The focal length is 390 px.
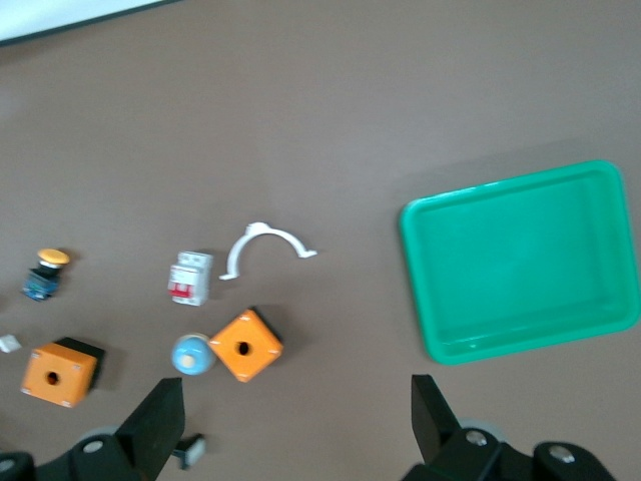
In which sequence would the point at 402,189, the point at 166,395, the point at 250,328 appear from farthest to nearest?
1. the point at 402,189
2. the point at 250,328
3. the point at 166,395

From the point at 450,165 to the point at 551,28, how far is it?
0.252 meters

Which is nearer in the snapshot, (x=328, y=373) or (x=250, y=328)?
(x=250, y=328)

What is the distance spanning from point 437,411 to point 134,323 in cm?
62.9

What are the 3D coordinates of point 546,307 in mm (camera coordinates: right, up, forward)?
(356, -104, 613)

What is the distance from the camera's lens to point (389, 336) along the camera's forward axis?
626mm

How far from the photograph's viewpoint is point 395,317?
2.045 ft

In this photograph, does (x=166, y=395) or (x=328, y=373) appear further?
(x=328, y=373)

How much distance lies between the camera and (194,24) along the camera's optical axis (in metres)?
0.595

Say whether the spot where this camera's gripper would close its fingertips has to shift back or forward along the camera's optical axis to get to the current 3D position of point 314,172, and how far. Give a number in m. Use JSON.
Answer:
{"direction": "forward", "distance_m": 0.444}

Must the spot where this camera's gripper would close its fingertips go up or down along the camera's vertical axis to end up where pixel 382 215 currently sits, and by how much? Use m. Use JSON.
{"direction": "up", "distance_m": 0.101}

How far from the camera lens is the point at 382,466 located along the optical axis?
0.644 metres

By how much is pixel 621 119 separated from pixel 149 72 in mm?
733

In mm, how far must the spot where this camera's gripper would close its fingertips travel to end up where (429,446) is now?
60

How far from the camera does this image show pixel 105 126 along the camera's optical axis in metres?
0.613

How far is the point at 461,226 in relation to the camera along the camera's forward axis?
0.607 meters

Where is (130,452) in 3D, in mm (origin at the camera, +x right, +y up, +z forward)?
(-56, -61, 111)

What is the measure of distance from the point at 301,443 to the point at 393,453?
153 millimetres

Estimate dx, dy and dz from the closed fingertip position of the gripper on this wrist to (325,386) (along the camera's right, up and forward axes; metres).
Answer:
(0.014, -0.177, 0.473)

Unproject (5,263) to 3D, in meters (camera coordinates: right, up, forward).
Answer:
(-0.526, -0.035, 0.636)

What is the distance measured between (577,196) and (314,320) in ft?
1.490

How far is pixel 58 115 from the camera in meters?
0.613

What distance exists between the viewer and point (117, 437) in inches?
4.44

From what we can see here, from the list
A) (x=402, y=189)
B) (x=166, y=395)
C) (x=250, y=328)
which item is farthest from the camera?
(x=402, y=189)

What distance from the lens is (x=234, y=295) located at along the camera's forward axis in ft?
2.064

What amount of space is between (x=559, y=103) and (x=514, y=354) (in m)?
0.398

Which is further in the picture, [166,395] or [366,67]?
[366,67]
